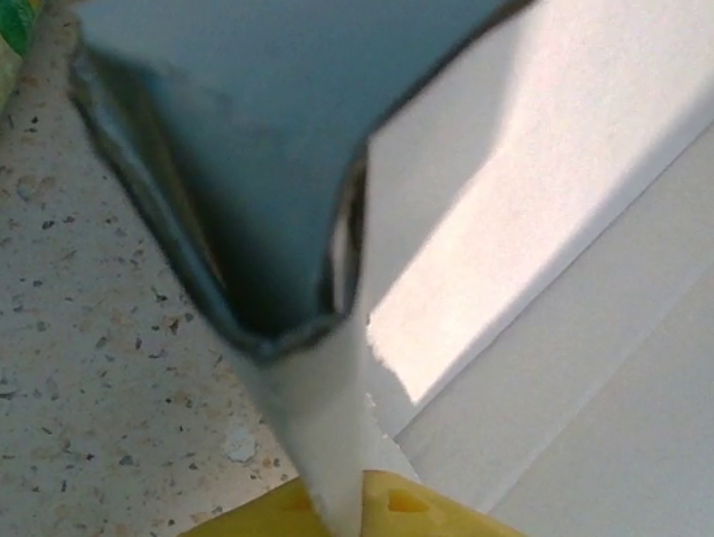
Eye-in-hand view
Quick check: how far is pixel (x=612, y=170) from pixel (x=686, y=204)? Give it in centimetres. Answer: 4.2
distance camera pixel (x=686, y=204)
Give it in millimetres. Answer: 175
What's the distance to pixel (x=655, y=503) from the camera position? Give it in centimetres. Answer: 15.4
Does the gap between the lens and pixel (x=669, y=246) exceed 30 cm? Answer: No
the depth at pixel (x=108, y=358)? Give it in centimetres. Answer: 13.9
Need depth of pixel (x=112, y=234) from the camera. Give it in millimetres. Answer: 145
